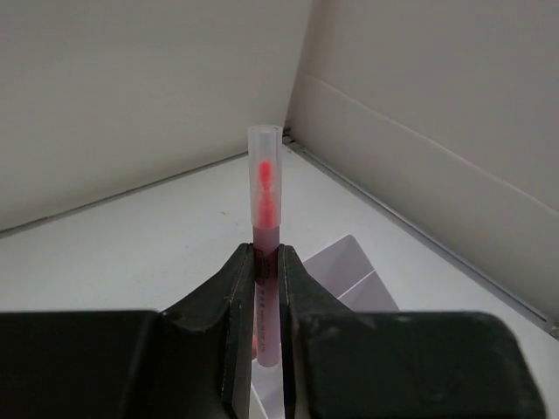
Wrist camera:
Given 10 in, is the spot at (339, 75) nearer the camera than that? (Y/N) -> N.
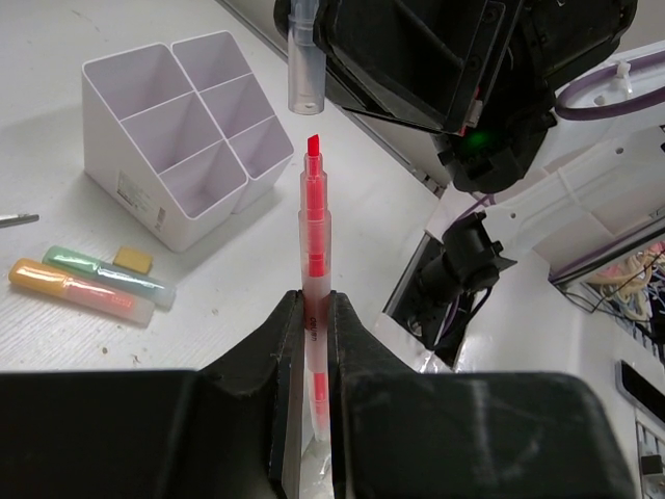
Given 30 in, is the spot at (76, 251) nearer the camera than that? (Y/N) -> Y.
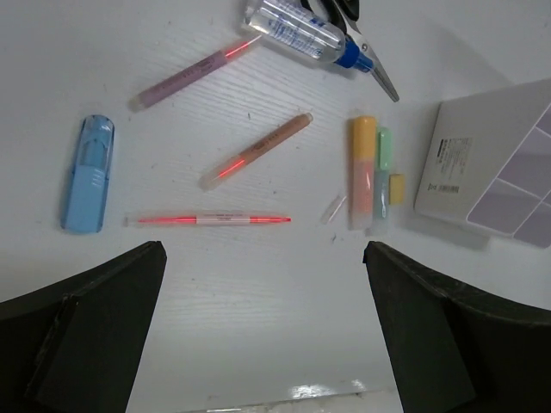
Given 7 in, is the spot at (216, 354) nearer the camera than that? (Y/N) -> N.
